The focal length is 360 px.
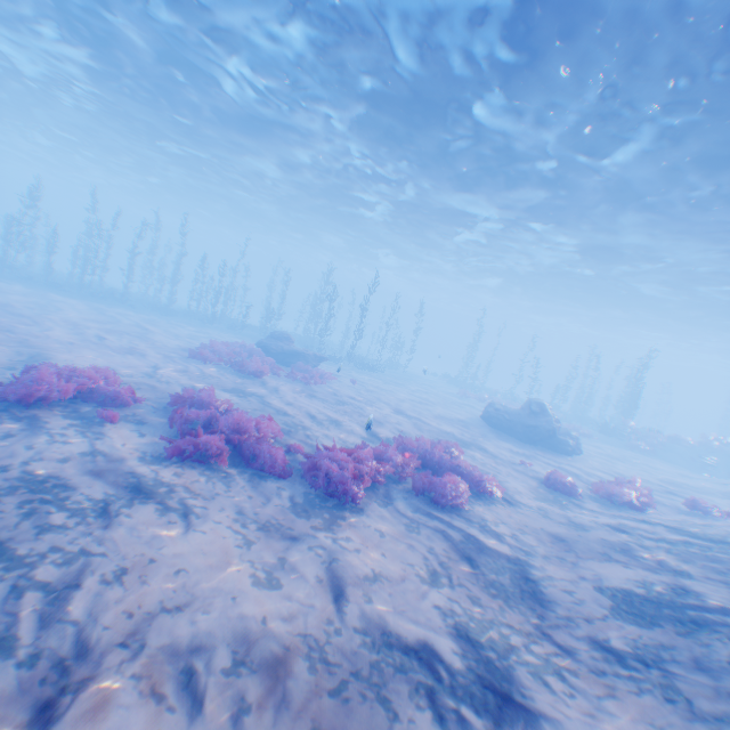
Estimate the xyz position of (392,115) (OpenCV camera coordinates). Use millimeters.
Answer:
(1236, -11021, 16141)

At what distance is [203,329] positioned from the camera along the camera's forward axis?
1089 inches

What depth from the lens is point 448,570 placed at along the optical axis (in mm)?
5906

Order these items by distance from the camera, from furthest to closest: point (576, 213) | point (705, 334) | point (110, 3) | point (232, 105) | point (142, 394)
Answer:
point (705, 334) → point (576, 213) → point (232, 105) → point (110, 3) → point (142, 394)

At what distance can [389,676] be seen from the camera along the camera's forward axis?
3.78m

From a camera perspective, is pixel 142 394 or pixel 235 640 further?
pixel 142 394

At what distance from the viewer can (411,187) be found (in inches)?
912

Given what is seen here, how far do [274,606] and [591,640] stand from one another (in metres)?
4.18

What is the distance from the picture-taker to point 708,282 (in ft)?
81.8

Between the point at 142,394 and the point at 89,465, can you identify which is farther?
the point at 142,394

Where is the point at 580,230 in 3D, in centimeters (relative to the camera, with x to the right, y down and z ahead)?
(1328, -828, 2255)

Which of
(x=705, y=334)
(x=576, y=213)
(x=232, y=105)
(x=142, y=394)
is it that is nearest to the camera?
(x=142, y=394)

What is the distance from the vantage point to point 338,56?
44.1 ft

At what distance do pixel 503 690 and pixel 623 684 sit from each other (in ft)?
4.78

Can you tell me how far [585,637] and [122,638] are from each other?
5551mm

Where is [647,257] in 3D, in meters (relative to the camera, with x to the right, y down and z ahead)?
(18.28, -6.98, 23.64)

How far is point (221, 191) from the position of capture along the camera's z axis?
36844 mm

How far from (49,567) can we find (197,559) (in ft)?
4.91

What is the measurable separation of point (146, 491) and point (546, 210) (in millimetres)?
23381

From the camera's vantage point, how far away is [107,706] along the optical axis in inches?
114

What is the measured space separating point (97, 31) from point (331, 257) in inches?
1681

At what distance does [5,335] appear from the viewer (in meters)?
11.8
